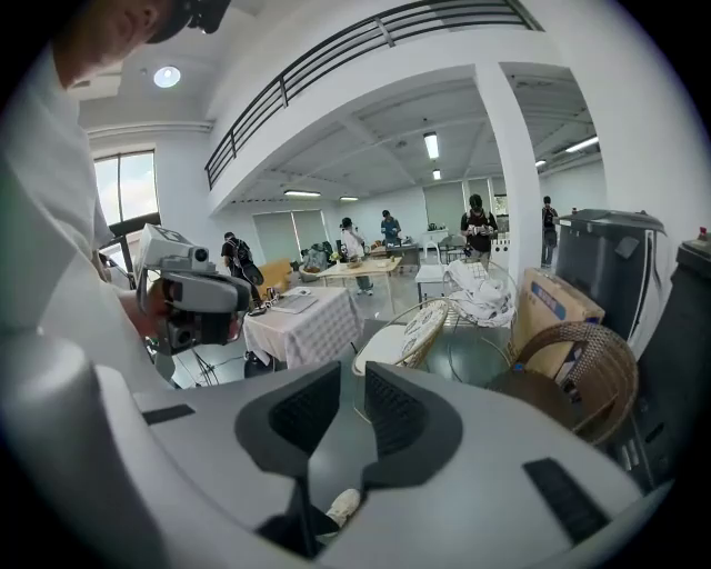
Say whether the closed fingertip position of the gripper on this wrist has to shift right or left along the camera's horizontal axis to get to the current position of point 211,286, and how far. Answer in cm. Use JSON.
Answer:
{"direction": "left", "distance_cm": 12.7}

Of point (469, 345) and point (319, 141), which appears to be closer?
point (469, 345)

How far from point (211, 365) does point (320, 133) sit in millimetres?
3492

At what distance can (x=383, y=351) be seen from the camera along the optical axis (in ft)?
2.725

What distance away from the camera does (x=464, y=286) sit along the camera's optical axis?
100.1cm

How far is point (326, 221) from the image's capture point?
6.754m

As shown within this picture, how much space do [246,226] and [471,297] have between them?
5.304 m

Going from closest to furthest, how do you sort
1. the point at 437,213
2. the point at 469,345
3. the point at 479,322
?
the point at 479,322 < the point at 469,345 < the point at 437,213

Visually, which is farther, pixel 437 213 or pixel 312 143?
pixel 437 213

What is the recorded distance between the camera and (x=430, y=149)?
7.539 feet

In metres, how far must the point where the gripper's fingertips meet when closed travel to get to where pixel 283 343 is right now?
0.919

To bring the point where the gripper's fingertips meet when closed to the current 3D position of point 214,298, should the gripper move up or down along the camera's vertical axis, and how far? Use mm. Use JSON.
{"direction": "up", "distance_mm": 38}

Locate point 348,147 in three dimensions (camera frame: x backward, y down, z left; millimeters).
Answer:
(-2548, -2439, 110)

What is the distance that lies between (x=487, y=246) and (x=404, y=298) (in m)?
1.627

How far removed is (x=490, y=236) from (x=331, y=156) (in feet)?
10.129

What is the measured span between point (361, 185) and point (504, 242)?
4577 millimetres

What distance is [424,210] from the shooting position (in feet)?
17.843

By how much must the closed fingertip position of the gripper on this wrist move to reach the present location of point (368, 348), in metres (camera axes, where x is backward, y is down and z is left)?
(-0.799, 0.323, -0.086)

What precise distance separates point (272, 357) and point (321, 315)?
27.67 inches

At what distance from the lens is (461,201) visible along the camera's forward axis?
4.892 meters

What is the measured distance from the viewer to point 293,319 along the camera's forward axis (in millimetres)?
970

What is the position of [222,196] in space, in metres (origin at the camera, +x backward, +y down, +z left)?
(-2.635, -1.728, 2.649)

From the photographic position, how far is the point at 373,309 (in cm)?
288.4

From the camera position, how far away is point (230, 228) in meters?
3.785

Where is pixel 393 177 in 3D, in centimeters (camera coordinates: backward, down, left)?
(-478.2, -335.7, -126.5)

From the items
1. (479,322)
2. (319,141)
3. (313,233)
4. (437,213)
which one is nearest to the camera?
(479,322)
